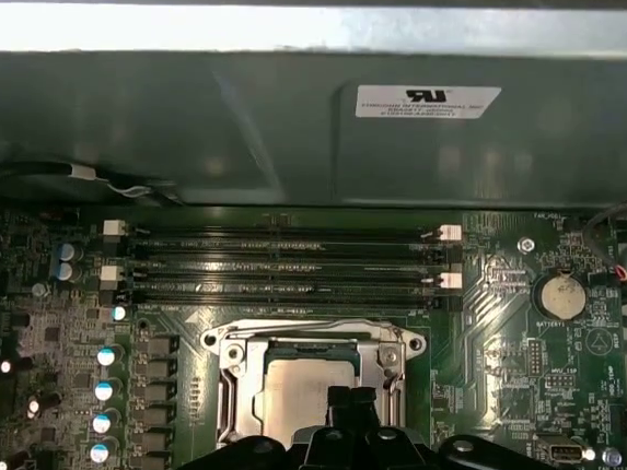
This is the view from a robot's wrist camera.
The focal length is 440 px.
Question: What's the range from the camera to the spot at pixel (431, 237)? A rough figure will do.
Answer: Approximately 19 centimeters.

Question: What's the range from the camera to the coin battery at (557, 295)? A rough figure will do.
Answer: Approximately 19 centimeters.

Question: What's the range from the camera to the cpu cover at (236, 383)? A rough figure will do.
Answer: Approximately 19 centimeters.

